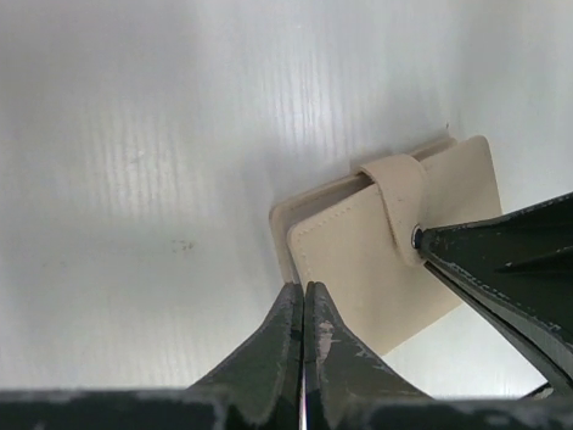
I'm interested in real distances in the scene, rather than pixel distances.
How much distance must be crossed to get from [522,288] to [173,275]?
118 mm

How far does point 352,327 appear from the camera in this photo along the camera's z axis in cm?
20.1

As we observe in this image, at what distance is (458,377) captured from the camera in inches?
10.90

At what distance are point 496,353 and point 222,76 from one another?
0.222 m

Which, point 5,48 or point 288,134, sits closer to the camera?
point 5,48

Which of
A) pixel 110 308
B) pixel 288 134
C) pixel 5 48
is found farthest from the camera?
pixel 288 134

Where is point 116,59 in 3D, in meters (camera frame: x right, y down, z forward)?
(-0.051, -0.047, 0.162)

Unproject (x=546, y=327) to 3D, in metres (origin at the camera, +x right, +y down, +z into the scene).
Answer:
(0.076, 0.033, 0.149)

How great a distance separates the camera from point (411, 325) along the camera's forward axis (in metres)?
0.219

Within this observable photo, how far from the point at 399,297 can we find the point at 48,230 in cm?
13.2

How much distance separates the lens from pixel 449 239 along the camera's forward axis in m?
0.200

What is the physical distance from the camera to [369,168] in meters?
0.203

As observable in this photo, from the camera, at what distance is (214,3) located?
0.576ft

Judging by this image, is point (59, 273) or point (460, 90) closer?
point (59, 273)

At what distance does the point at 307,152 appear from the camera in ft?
0.668

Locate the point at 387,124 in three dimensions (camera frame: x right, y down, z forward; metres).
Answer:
(0.043, -0.038, 0.223)

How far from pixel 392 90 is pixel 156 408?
20.6cm

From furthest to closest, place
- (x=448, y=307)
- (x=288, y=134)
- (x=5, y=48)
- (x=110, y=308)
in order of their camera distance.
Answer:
(x=448, y=307) > (x=288, y=134) > (x=110, y=308) > (x=5, y=48)

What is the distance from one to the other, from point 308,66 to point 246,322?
0.099 m

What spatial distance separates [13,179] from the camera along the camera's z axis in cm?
15.2

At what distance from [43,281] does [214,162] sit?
6.6cm

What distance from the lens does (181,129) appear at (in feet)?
0.579

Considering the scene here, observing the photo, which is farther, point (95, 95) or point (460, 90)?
point (460, 90)
